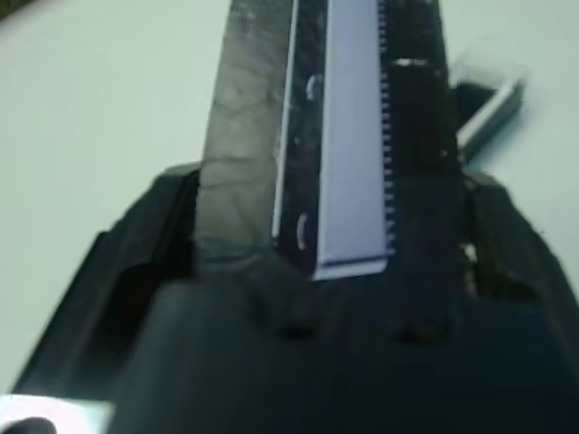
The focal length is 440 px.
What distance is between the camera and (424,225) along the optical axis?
0.081 metres

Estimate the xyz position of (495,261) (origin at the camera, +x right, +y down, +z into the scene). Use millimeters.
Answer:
(37, 8, 77)

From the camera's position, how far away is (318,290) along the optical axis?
3.02 inches

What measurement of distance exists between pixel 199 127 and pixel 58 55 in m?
0.230

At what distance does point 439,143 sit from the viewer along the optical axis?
0.294 ft

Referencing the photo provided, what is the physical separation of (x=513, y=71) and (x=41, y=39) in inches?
19.08

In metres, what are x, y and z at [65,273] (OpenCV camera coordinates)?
(-0.145, 0.037, 0.300)

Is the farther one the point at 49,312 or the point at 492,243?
the point at 49,312

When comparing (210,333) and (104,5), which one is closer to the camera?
(210,333)

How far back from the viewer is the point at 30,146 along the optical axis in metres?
0.391

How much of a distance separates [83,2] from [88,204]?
32.6 cm

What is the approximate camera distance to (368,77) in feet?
0.324

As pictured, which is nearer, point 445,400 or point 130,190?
point 445,400

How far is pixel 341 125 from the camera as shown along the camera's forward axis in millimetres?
93

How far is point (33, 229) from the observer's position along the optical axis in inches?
13.07

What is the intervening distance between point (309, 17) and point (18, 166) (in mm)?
352

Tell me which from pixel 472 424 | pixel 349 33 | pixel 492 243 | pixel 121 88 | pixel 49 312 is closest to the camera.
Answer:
pixel 472 424

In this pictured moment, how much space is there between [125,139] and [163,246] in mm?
307

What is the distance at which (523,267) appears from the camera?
0.076 m

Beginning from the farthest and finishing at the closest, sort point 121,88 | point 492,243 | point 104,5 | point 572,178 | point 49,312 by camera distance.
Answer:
point 104,5
point 121,88
point 49,312
point 572,178
point 492,243

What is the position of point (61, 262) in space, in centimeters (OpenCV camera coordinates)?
(-15.0, 3.0, 30.6)

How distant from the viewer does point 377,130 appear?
9.2 centimetres
